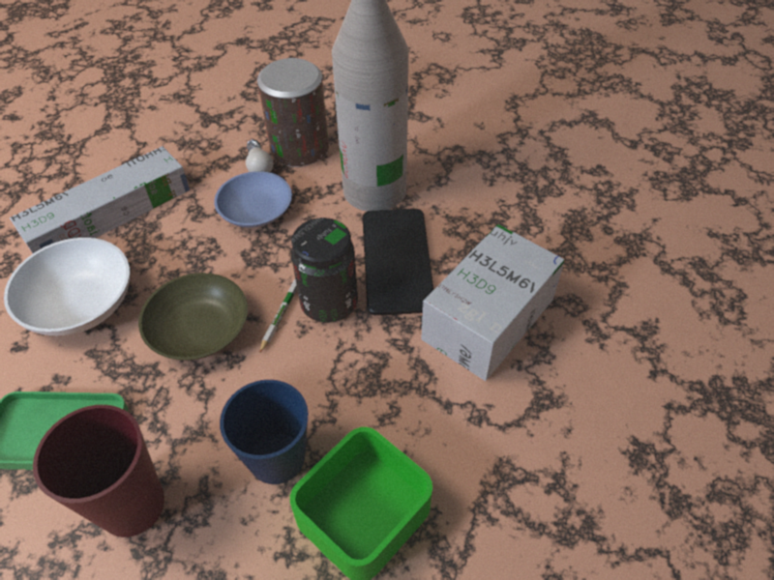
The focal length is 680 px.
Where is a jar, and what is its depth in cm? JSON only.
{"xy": [324, 270], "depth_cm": 63.0}
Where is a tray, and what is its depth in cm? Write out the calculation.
Pixel: (362, 503)
Endpoints: (317, 547), (408, 457)
Size in the image = √((408 − 317)² + (547 − 457)²) = 128 px
Real size ≈ 9.9 cm
Depth = focal length × real size ÷ size in the image = 680 × 9.9 ÷ 128 = 52.6 cm
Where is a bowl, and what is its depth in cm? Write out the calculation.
Pixel: (193, 316)
Endpoints: (140, 334), (245, 299)
Size in the image = √((245 − 140)² + (334 − 299)²) = 111 px
Real size ≈ 10.6 cm
Depth = focal length × real size ÷ size in the image = 680 × 10.6 ÷ 111 = 64.9 cm
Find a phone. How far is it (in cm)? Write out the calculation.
Pixel: (396, 261)
Endpoints: (365, 263), (430, 260)
Size in the image = √((430 − 365)² + (263 − 260)²) = 65 px
Real size ≈ 7.0 cm
Depth = focal length × real size ÷ size in the image = 680 × 7.0 ÷ 65 = 73.2 cm
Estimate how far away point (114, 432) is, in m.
0.542
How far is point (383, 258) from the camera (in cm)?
73.8
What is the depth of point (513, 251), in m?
0.667
